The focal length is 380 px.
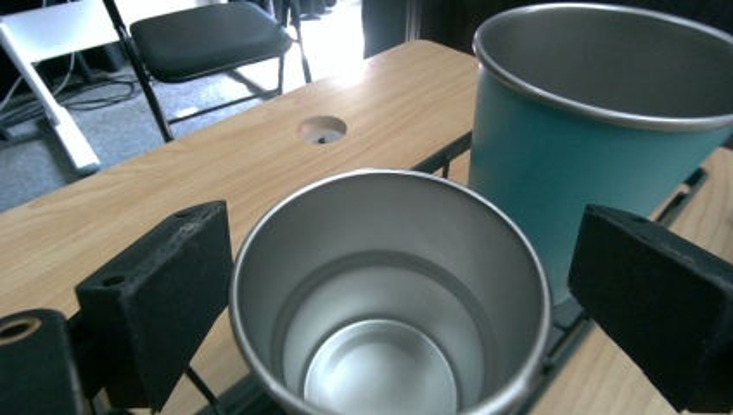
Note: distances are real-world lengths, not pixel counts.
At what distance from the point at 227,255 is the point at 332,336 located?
0.210ft

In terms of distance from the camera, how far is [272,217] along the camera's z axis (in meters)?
0.106

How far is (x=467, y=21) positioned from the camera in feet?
4.462

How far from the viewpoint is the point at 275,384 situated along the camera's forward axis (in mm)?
73

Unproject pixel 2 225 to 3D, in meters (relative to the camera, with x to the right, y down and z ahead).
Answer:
(-0.275, 0.013, 0.282)

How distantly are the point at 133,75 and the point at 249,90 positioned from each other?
1.970ft

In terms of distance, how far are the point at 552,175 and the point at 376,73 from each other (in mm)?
373

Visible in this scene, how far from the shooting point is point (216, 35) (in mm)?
952

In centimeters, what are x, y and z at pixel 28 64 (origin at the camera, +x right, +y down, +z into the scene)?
(-113.9, -48.2, 125.6)

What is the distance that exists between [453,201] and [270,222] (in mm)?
57

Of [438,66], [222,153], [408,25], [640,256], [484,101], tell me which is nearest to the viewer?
[640,256]

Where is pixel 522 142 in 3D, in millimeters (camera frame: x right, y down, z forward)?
(50, -21, 119)

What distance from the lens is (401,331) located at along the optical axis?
0.461 feet

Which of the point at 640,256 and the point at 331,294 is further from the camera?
the point at 331,294

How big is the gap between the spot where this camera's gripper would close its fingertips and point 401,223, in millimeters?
16

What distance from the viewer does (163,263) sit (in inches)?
2.66

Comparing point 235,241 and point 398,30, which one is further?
point 398,30

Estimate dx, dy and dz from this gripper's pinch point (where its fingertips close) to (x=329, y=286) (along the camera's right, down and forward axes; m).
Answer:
(-0.023, 0.020, 0.019)

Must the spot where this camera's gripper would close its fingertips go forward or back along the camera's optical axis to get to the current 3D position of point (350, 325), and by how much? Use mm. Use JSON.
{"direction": "forward", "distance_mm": 26}

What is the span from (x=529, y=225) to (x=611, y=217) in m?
0.056

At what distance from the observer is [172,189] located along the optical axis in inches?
12.22

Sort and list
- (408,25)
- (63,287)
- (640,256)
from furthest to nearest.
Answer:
(408,25) > (63,287) > (640,256)

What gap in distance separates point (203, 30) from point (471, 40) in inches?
36.55

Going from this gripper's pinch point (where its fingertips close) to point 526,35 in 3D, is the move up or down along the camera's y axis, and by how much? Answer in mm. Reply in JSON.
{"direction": "up", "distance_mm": 77}

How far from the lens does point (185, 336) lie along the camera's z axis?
2.92 inches

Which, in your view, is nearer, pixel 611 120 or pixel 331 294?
pixel 611 120

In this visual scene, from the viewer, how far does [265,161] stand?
336mm
